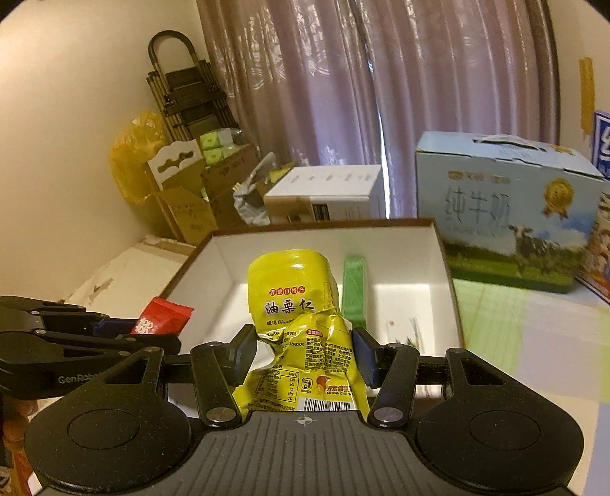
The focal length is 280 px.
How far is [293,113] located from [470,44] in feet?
3.295

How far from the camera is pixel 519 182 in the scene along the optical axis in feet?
0.877

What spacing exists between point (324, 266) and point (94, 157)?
1.628 meters

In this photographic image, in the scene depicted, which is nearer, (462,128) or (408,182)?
(462,128)

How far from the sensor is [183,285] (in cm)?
37.5

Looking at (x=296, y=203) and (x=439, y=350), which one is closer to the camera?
(x=439, y=350)

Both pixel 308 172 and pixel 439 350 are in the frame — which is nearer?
pixel 439 350

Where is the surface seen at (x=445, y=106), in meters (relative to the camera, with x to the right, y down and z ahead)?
(0.621, -0.697, 1.013)

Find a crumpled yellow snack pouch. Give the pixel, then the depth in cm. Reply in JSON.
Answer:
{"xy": [296, 305], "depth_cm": 13.3}

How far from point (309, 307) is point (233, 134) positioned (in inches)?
53.76

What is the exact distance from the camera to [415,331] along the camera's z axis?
32.0 centimetres

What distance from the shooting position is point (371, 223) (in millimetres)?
370

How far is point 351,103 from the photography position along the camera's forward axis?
1246 mm

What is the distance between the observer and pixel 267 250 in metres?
0.440

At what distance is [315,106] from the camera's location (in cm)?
134.7

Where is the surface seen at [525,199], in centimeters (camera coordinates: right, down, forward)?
(27.9, -8.2, 27.5)

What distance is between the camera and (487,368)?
0.234 ft

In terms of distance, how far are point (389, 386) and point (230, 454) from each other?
0.045 m
